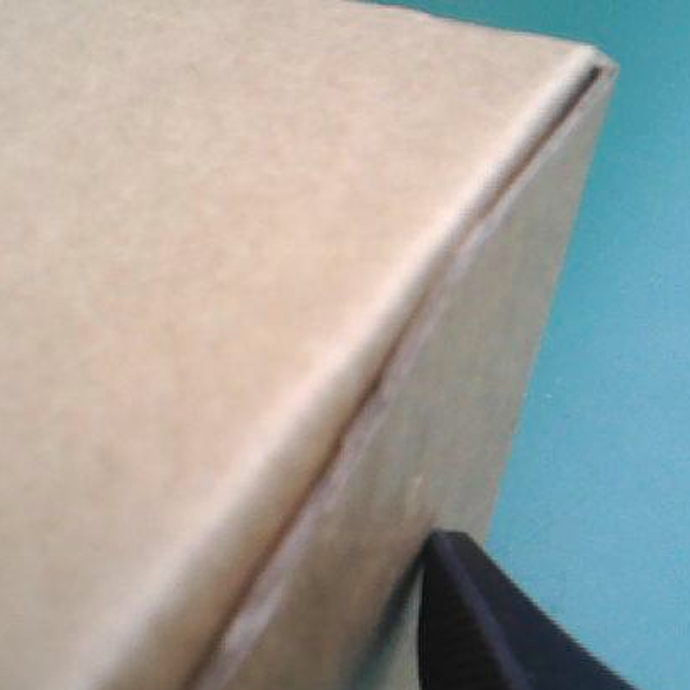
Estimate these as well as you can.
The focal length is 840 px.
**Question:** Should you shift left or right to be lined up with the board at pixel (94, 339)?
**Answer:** left

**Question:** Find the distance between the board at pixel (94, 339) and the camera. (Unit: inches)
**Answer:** 2.7

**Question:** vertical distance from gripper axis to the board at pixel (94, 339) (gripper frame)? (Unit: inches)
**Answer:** up: 2.0

